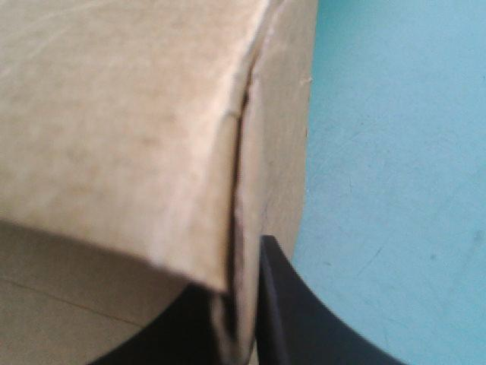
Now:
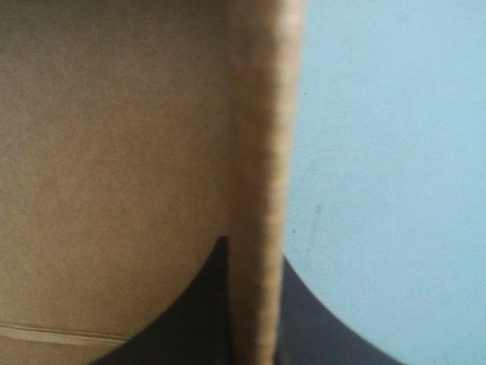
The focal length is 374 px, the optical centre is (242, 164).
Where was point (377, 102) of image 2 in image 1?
out of view
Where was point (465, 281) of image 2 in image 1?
out of view
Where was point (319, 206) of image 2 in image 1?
[478, 237]
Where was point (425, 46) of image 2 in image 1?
out of view
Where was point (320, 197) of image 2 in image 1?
[481, 224]
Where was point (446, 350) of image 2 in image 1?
out of view
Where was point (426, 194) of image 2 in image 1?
out of view
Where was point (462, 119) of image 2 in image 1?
out of view
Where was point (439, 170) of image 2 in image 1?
out of view
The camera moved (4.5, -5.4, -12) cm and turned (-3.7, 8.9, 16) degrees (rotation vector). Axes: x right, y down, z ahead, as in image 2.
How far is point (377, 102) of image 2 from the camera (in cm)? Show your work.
In image 1: out of view, so can't triangulate
Depth: about 45.8 cm
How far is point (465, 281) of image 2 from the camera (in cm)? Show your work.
In image 1: out of view, so can't triangulate
Depth: about 38.9 cm
